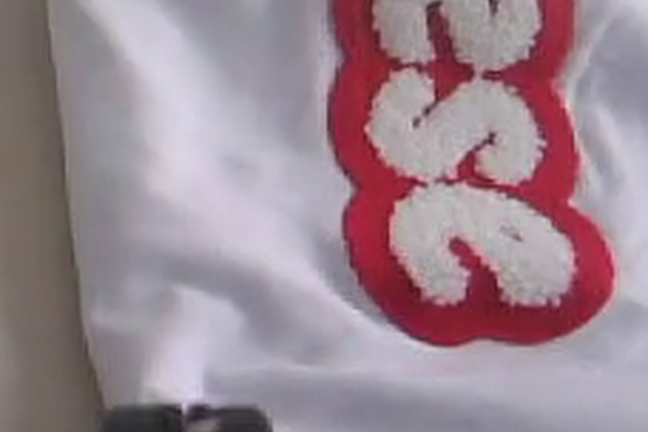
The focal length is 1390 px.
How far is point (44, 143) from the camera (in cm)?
37.3
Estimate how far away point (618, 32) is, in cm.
39.0
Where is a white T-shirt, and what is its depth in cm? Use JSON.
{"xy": [626, 262], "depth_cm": 35.9}
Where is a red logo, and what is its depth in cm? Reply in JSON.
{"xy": [470, 240], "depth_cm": 35.2}
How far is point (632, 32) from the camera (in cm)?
39.1
